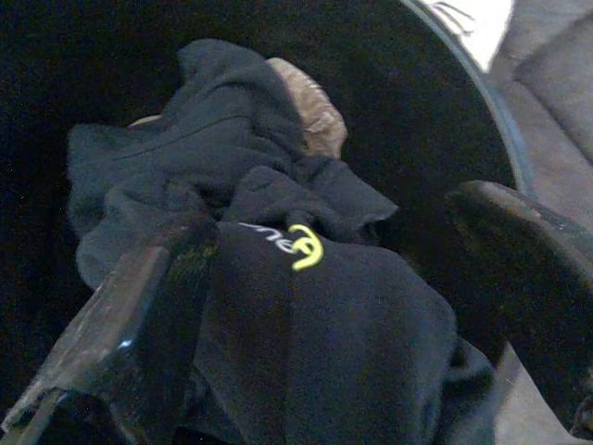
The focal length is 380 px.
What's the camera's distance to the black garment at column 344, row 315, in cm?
approximately 10.5 cm
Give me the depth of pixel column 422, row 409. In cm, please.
approximately 9.5 cm
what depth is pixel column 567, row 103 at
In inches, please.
approximately 26.1 in
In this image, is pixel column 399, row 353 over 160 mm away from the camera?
no
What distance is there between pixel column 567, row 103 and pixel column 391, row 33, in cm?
approximately 61.6 cm
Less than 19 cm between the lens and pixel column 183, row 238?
yes
